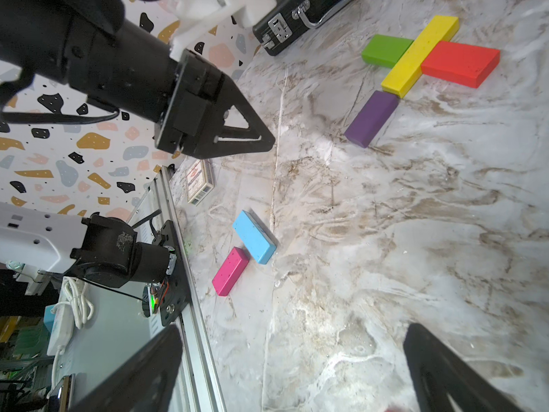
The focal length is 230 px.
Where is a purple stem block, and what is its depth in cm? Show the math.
Location: (378, 109)
Opposite edges: (361, 109), (382, 125)
Size in the image = sqrt((382 - 361)^2 + (125 - 109)^2) = 26 px
True size: about 3.1 cm
Depth = focal length * true size / size in the image = 230 * 3.1 / 26 = 27.4 cm
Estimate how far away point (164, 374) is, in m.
0.083
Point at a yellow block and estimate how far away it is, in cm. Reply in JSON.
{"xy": [442, 27], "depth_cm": 25.2}
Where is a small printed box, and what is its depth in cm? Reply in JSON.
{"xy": [199, 176], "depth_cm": 45.8}
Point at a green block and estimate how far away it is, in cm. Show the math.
Location: (385, 49)
Opposite edges: (384, 66), (389, 36)
Size in the image = sqrt((389 - 384)^2 + (66 - 36)^2) = 30 px
True size: about 3.8 cm
Depth = focal length * true size / size in the image = 230 * 3.8 / 30 = 29.1 cm
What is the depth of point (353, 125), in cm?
28.0
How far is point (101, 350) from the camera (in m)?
0.498
